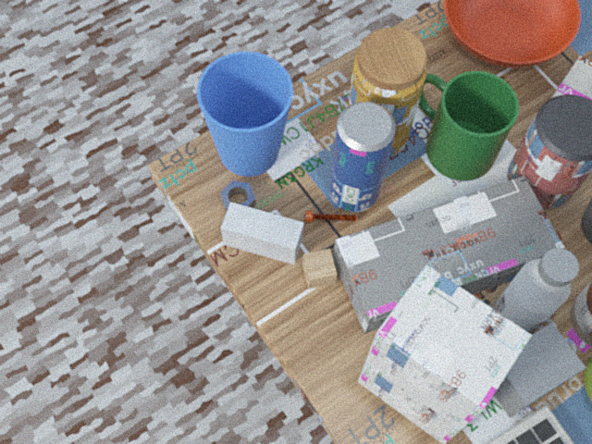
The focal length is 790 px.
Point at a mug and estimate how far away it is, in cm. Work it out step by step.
Location: (474, 113)
Endpoints: (467, 72), (471, 179)
Span in the image = sqrt((471 - 467)**2 + (179 - 72)**2) = 107 px
Physical span ~ 11.4 cm
Depth = focal length * physical span / span in the image = 790 * 11.4 / 107 = 84.2 cm
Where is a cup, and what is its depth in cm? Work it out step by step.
Location: (244, 105)
Endpoints: (229, 53), (274, 164)
Span in the image = sqrt((274 - 229)**2 + (164 - 53)**2) = 120 px
Physical span ~ 12.7 cm
Depth = focal length * physical span / span in the image = 790 * 12.7 / 120 = 83.6 cm
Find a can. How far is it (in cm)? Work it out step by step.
Location: (556, 150)
Endpoints: (535, 194), (588, 98)
Span in the image = sqrt((588 - 535)**2 + (194 - 98)**2) = 110 px
Physical span ~ 10.8 cm
Depth = focal length * physical span / span in the image = 790 * 10.8 / 110 = 77.6 cm
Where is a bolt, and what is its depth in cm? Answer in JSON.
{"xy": [328, 216], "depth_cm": 81.1}
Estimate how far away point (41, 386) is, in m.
1.471
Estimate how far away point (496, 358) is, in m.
0.596
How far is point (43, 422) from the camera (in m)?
1.443
